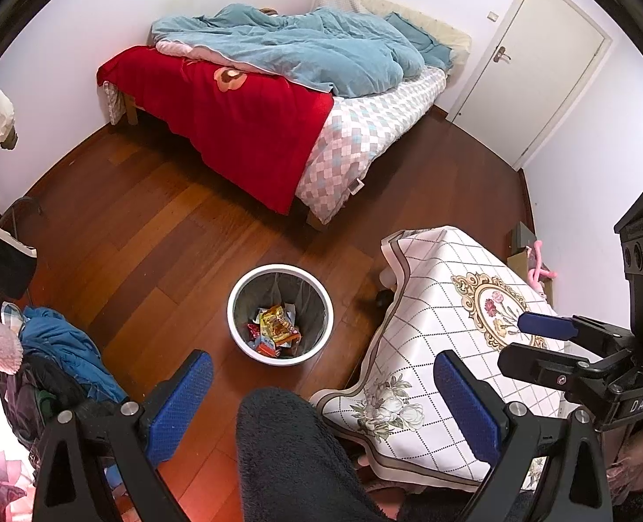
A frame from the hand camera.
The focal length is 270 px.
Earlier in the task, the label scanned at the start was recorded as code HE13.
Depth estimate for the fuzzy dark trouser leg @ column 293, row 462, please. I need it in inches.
11.2 inches

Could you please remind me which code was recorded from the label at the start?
The recorded code was HE13.

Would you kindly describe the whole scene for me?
This is a bedroom seen from above, with an unmade bed against the far wall and a closed door to its right. A bin holding some wrappers stands in the middle of the room, with a pile of clothes to the left and a cloth-covered surface to the right. Black gripper arms with blue pads reach in at the bottom corners, and a person's leg is visible between them.

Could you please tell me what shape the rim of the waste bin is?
Round, like a circle

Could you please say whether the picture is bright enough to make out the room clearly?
Yes, the room is well lit and easy to make out.

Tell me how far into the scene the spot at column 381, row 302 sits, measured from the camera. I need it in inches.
36.6 inches

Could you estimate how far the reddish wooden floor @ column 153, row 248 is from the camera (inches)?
33.5 inches

